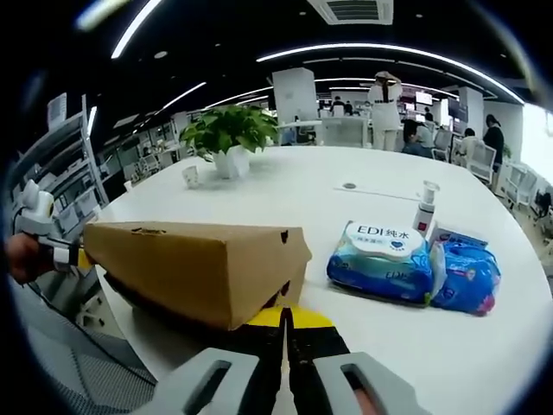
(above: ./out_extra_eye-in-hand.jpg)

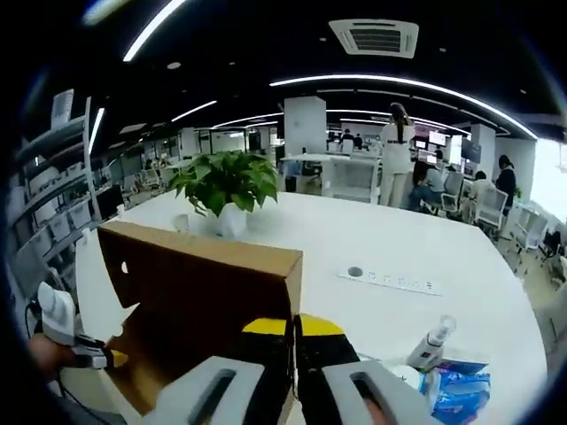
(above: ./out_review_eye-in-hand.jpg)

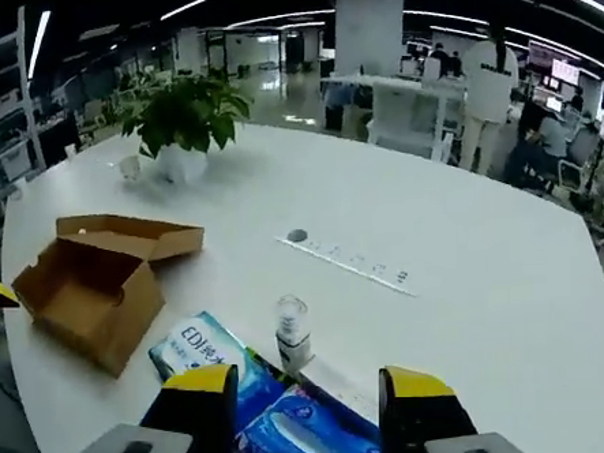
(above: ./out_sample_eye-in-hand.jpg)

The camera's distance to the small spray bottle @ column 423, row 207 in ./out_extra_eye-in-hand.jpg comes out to 22.7 centimetres.
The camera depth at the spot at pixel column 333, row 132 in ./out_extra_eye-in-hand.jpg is 171.4 centimetres.
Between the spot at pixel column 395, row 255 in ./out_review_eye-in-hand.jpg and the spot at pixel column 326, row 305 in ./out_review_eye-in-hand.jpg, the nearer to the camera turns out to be the spot at pixel column 326, row 305 in ./out_review_eye-in-hand.jpg.
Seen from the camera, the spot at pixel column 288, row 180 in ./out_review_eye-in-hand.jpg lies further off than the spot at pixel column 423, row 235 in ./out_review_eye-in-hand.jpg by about 345.7 centimetres.
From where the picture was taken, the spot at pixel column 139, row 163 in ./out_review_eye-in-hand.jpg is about 402.9 centimetres away.
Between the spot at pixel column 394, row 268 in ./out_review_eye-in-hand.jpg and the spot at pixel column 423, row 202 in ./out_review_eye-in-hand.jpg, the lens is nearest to the spot at pixel column 394, row 268 in ./out_review_eye-in-hand.jpg.
